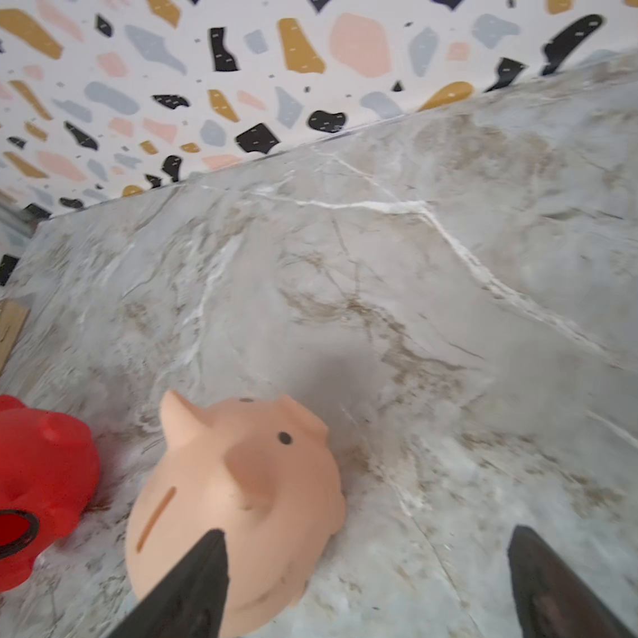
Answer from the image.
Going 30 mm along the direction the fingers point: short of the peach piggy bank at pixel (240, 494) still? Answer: yes
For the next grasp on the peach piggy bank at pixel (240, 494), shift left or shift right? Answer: left
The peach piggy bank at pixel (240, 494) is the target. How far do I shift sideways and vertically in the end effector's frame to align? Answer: 56 mm to the left / 42 mm down
